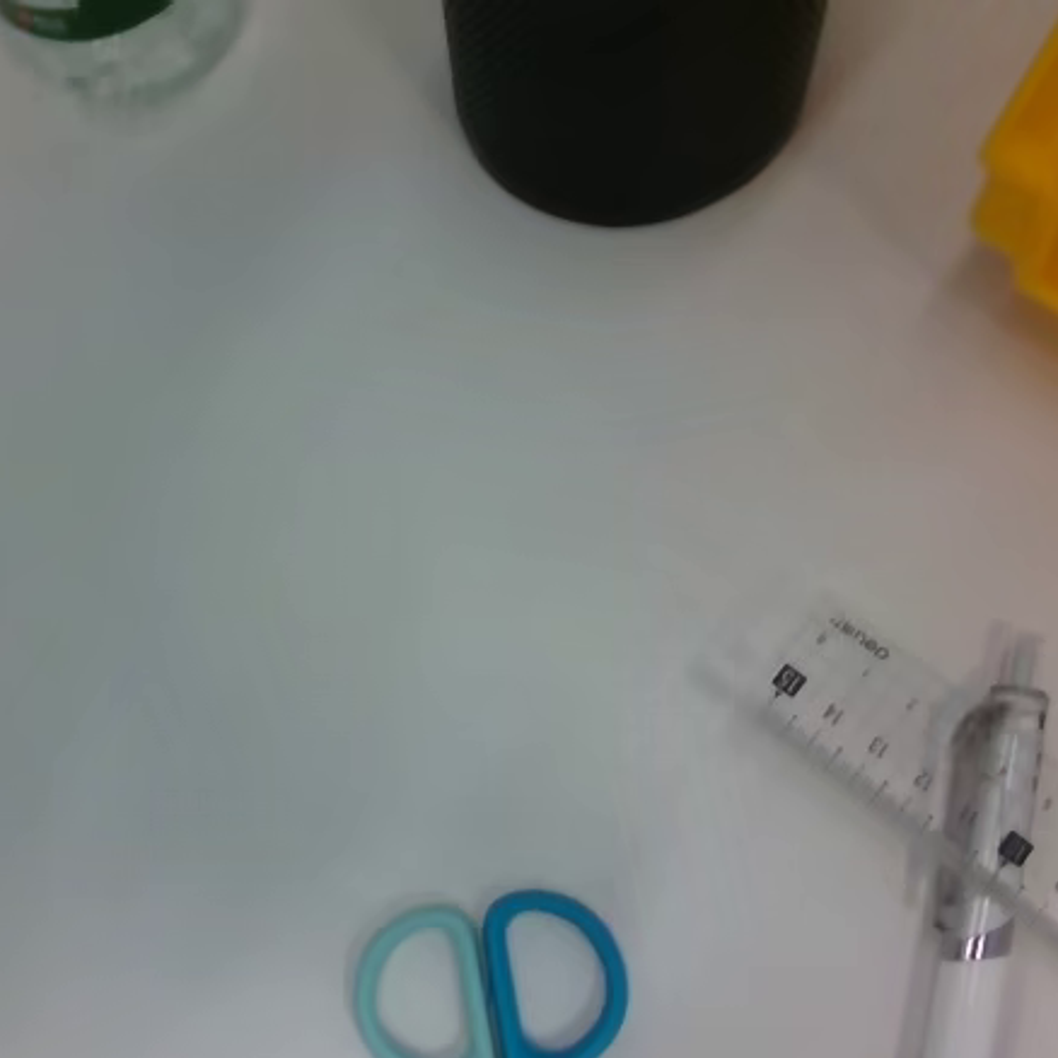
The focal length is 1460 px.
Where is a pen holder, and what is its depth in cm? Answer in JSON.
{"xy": [607, 109], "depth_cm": 28.4}
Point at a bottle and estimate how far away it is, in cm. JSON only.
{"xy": [124, 54], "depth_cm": 34.2}
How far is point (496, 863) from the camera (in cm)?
29.7
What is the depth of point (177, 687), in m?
0.319
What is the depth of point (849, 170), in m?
0.323
